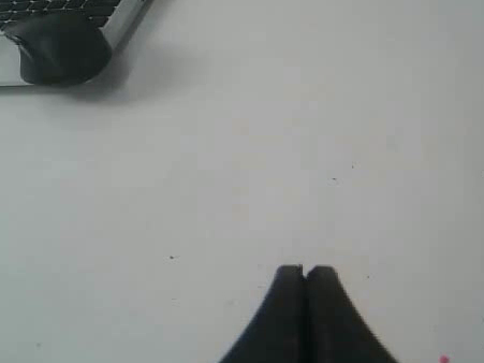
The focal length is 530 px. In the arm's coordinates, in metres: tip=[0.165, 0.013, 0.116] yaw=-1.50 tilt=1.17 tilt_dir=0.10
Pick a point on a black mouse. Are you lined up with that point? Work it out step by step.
Black mouse: at (66, 52)
Where the gripper would land if lowered vertically: below the picture
Offset right in the picture ≈ -0.179 m
Offset up in the picture ≈ 0.271 m
Picture right, in the arm's axes = (cos(yaw), sin(yaw)) = (cos(-1.50), sin(-1.50)) = (0.071, -0.997)
Picture up, in the arm's axes = (-sin(yaw), cos(yaw)) = (0.997, 0.071)
Move = offset right × picture right + offset up × picture up = -0.179 × (0.071, -0.997) + 0.271 × (0.997, 0.071) = (0.257, 0.198) m
New position = tip + move = (0.165, 0.013) + (0.257, 0.198) = (0.422, 0.211) m
Length of the move = √(0.257² + 0.198²) = 0.324 m
Lined up (within 0.02 m)? 0.324 ≥ 0.02, so no
